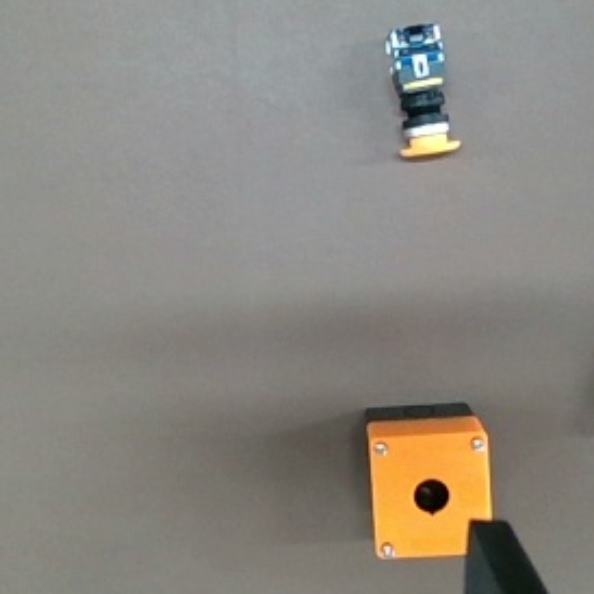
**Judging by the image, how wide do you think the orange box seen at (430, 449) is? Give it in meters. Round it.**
0.07 m

